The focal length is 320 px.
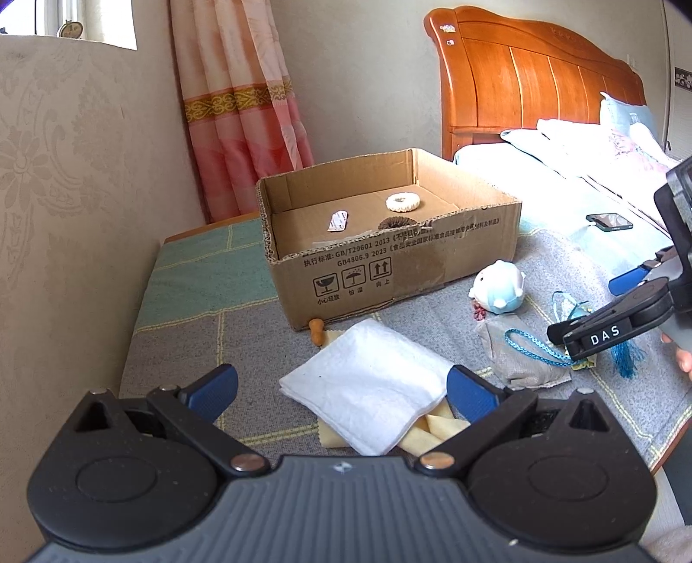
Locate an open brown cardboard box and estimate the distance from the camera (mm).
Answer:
(389, 264), 271 mm

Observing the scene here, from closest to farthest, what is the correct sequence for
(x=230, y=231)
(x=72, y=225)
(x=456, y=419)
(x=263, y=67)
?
(x=456, y=419) → (x=72, y=225) → (x=230, y=231) → (x=263, y=67)

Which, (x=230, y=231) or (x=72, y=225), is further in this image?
(x=230, y=231)

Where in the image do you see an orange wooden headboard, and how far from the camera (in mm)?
[527,87], 1028 mm

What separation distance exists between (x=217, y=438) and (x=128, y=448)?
2.2 centimetres

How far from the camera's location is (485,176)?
0.987 meters

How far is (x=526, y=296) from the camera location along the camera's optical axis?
289mm

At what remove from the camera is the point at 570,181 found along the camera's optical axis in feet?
2.636

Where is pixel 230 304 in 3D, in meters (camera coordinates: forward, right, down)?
(0.327, -0.118, 0.014)

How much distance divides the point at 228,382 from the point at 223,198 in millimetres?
795

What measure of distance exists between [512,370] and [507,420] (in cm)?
16.2

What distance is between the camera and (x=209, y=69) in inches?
24.65

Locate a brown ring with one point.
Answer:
(396, 222)

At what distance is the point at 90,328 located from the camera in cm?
24.4

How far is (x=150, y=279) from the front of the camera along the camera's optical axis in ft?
1.264

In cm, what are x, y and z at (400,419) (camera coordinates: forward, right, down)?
(18.1, 3.5, 7.7)

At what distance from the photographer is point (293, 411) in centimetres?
22.4

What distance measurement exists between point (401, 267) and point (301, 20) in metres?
1.180

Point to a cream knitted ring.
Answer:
(403,202)

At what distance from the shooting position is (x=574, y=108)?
42.98 inches

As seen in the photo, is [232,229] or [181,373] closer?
[181,373]

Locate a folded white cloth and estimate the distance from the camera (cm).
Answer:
[368,402], 19.3 cm
